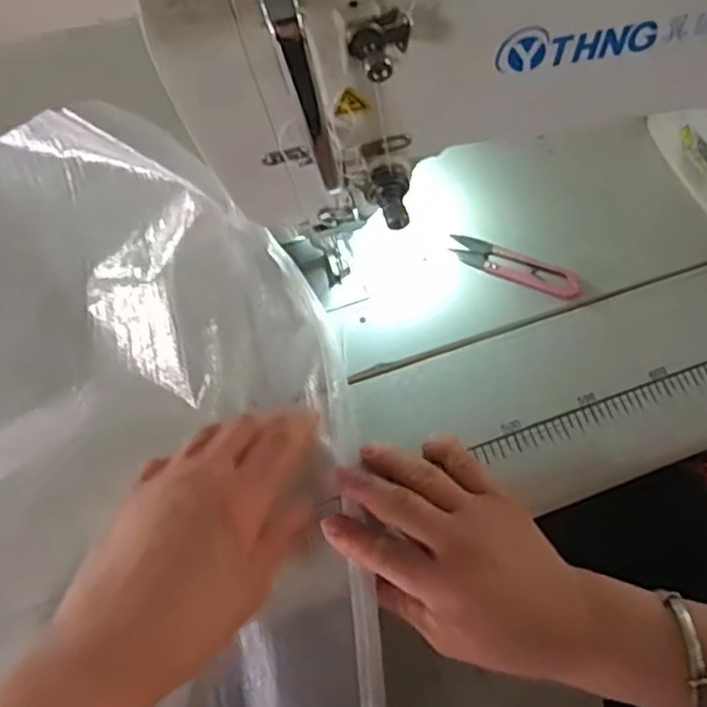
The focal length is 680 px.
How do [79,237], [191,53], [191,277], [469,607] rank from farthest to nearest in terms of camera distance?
[79,237] > [191,277] > [469,607] > [191,53]

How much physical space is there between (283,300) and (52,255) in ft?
0.560

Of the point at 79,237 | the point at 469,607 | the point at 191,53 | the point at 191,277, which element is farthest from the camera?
the point at 79,237

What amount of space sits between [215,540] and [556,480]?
19.0cm

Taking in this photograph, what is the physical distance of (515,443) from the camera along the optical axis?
410 millimetres

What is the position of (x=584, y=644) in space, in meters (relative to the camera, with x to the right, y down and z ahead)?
(0.121, 0.148, 0.352)

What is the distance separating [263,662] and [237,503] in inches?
3.78

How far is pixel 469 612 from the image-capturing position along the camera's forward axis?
0.354 m

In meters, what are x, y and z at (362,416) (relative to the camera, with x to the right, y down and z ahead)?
(0.010, 0.036, 0.431)

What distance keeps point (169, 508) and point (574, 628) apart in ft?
0.679

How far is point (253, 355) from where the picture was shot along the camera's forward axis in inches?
17.78

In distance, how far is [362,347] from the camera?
0.457 meters

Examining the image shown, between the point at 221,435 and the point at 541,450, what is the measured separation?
180 mm

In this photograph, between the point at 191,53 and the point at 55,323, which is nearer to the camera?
the point at 191,53

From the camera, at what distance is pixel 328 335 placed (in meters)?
0.448

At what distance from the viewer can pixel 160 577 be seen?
329 mm

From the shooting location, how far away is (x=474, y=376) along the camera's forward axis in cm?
42.7

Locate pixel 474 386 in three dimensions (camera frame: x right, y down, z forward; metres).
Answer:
(0.078, 0.020, 0.425)

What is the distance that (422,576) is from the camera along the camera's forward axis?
1.189 feet

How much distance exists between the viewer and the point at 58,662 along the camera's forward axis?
1.014ft

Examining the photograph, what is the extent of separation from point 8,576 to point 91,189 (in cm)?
25.0

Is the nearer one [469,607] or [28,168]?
[469,607]

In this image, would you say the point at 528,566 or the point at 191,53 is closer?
the point at 191,53
